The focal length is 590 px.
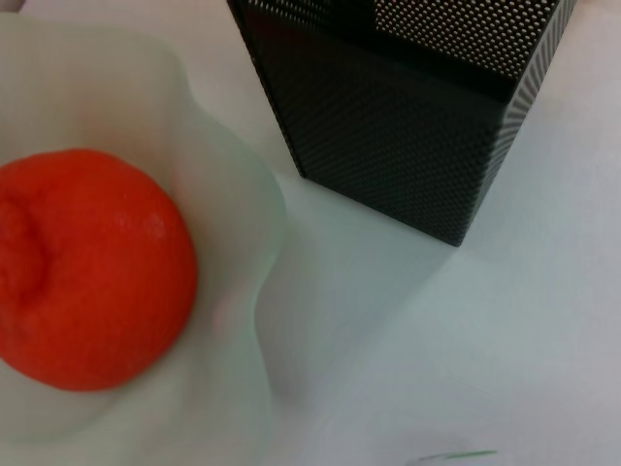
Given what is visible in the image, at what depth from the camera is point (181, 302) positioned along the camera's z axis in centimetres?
21.3

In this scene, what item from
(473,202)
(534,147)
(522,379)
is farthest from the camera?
(534,147)

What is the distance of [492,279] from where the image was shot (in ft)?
0.733

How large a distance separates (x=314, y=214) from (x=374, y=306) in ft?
0.149

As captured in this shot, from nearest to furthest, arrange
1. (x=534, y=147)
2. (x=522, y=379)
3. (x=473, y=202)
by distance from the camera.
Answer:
(x=473, y=202), (x=522, y=379), (x=534, y=147)

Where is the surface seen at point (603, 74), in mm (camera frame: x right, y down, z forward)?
(121, -65, 241)

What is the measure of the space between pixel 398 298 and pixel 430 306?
12mm

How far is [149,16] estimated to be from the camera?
28.8cm

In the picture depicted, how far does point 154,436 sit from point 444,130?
152mm

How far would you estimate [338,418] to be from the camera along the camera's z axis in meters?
0.217

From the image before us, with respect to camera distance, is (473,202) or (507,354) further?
(507,354)

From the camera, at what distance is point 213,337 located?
208mm

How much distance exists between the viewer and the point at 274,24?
14.1 cm

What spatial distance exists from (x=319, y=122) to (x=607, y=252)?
121 millimetres

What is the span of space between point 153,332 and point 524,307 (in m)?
0.134

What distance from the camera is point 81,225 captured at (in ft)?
0.631

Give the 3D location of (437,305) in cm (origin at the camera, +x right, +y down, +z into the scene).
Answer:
(5.0, 2.6, 22.4)

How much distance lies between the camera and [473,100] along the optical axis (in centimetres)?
12.9

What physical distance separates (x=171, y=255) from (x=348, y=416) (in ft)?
0.285

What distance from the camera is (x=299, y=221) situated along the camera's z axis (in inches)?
9.57

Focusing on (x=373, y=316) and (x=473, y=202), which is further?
(x=373, y=316)

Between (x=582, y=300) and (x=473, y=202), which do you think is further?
(x=582, y=300)

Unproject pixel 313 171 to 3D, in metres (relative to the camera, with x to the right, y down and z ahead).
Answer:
(0.004, -0.025, 0.229)
